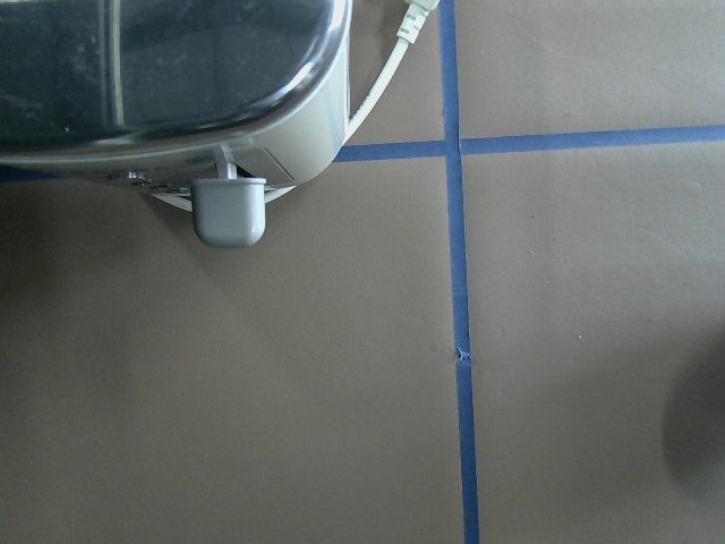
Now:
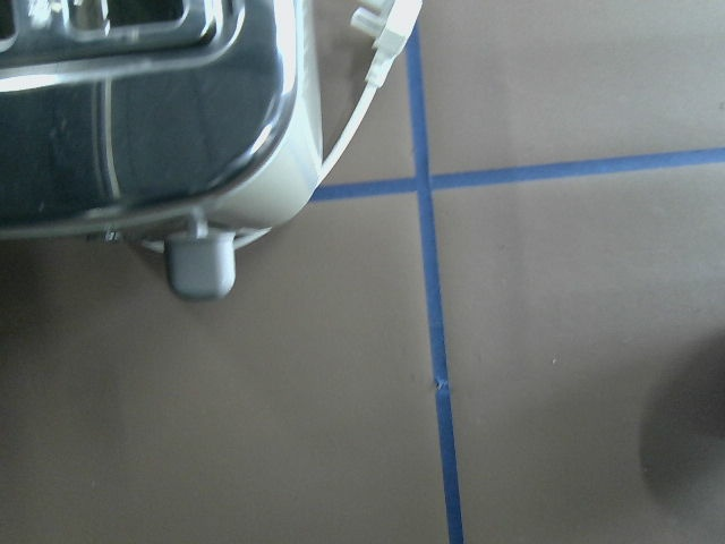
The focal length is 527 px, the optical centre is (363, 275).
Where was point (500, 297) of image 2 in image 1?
[526, 269]
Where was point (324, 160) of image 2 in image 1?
[351, 117]
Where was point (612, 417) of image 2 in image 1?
[635, 396]
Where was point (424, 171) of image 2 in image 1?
[454, 134]
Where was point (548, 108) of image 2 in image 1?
[586, 73]
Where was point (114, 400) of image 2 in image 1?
[126, 360]
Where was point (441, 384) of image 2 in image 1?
[462, 356]
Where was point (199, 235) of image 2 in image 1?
[229, 176]
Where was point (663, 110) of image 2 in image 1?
[705, 80]
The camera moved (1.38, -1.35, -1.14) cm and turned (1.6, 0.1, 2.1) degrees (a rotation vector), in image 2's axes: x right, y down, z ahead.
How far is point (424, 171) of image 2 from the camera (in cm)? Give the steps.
In image 1: (454, 134)
Lens distortion: small
Corrected for the turn = (454, 134) rotated by (-1.6, -0.1, -2.1) degrees = (447, 147)
Shift in y = 147 − 171 = -24 px
Pixels from centre = 147 − 275 = -128 px
Depth = (focal length × move down − pixels from centre × move ahead) / shift = (527 × (-1.35) − (-128) × (-1.14)) / (-24) = (-711.45 − 145.92) / (-24) = -857.37 / (-24) = 35.7 cm
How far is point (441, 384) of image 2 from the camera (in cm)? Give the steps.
In image 1: (462, 356)
Lens distortion: small
Corrected for the turn = (462, 356) rotated by (-1.6, -0.1, -2.1) degrees = (465, 367)
Shift in x = 465 − 441 = 24 px
Pixels from centre = 465 − 363 = 102 px
Depth = (focal length × move right − pixels from centre × move ahead) / shift = (527 × 1.38 − 102 × (-1.14)) / 24 = (727.26 − (-116.28)) / 24 = 843.54 / 24 = 35.1 cm
